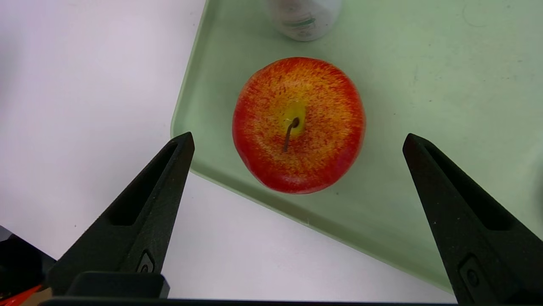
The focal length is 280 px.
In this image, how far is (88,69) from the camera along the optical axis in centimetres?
25.7

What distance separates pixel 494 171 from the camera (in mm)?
178

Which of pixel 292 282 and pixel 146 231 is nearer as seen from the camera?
pixel 146 231

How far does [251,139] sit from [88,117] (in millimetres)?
200

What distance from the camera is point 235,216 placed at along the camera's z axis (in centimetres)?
22.9

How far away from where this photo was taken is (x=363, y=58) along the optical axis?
19.4 cm

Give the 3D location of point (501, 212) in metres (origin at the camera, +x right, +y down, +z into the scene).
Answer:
(0.068, 0.017, 0.082)

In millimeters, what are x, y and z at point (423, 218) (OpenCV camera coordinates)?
(104, 43, 191)

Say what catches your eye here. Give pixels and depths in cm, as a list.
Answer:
- round red-and-yellow apple [299, 124]: 14.5 cm
- pale green plastic tray [445, 85]: 18.2 cm

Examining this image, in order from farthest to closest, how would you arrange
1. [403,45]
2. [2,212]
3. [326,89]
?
[2,212] > [403,45] > [326,89]

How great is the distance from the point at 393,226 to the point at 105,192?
256mm

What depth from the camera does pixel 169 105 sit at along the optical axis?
23.7cm

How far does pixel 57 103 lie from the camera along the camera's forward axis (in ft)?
0.885

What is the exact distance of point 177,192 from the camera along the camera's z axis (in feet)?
0.357

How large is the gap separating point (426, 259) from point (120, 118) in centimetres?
27.6

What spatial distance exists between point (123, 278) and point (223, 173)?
16.8cm

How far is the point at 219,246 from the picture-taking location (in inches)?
9.25

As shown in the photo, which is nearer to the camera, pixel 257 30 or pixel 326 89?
pixel 326 89
